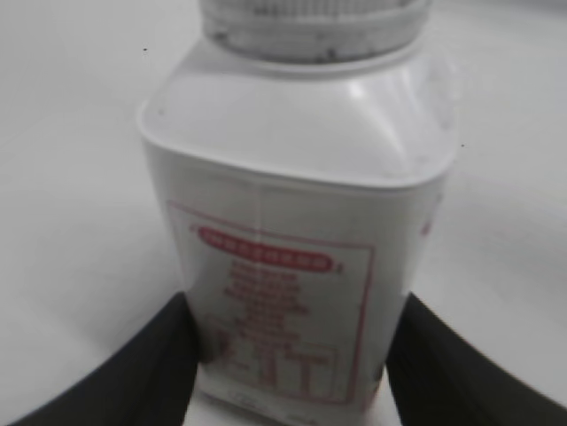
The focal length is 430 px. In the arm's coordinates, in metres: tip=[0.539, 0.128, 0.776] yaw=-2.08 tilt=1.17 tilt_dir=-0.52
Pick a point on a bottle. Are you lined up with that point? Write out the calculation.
Bottle: at (288, 255)
Where the gripper would land if lowered straight down: (289, 365)
Error right in the image ≈ -0.003 m
Error up in the image ≈ -0.011 m, ignoring height (the point only appears above the landing spot because of the viewpoint)
Image right, in the arm's axes = (cos(yaw), sin(yaw)) = (cos(-2.08), sin(-2.08)) = (-0.487, -0.873)
Image up, in the arm's axes = (-sin(yaw), cos(yaw)) = (0.873, -0.487)
Move = error right × image right + error up × image up = -0.003 × (-0.487, -0.873) + (-0.011) × (0.873, -0.487) = (-0.008, 0.008) m
Goal = tip + move = (0.539, 0.128) + (-0.008, 0.008) = (0.531, 0.136) m
Length of the move = √((-0.008)² + 0.008²) = 0.011 m
Lined up (within 0.02 m)? 0.011 < 0.02, so yes
